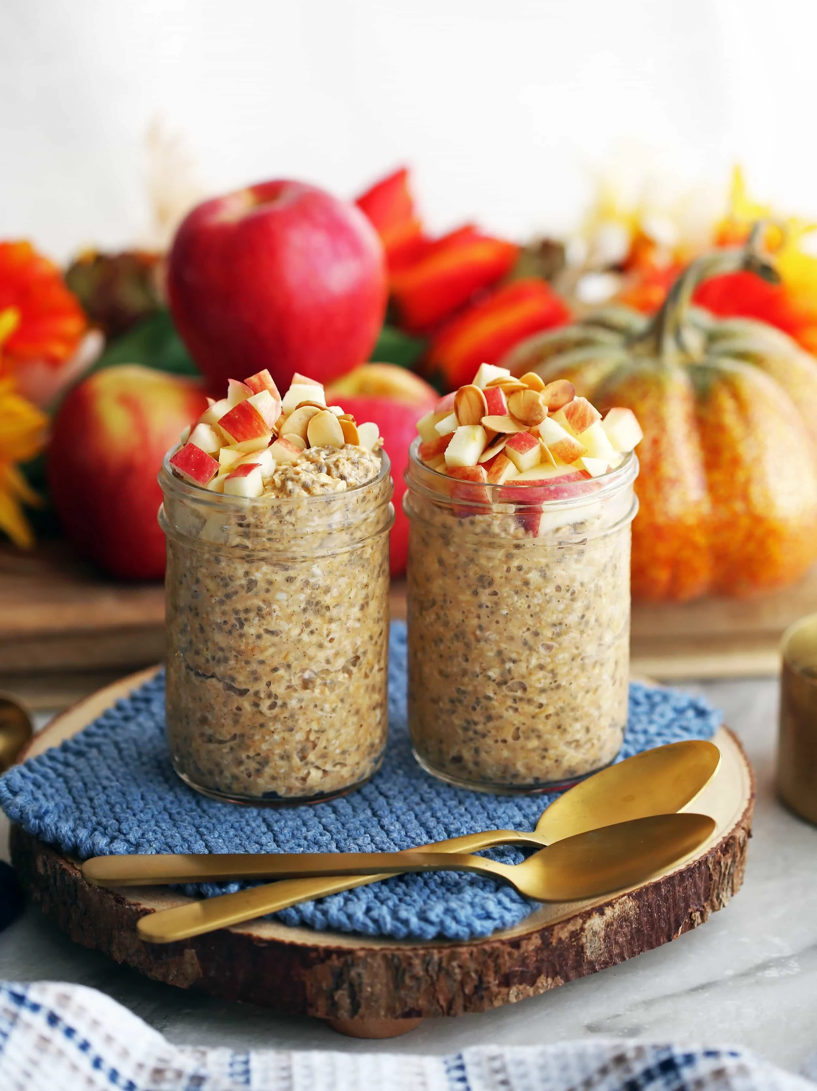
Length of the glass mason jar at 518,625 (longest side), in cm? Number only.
9.3
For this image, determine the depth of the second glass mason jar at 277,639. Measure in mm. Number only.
595
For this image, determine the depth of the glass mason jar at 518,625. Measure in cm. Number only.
60.5
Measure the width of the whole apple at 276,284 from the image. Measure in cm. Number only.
8.0
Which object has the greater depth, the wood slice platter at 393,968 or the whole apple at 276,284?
whole apple
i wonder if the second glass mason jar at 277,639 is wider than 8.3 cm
No
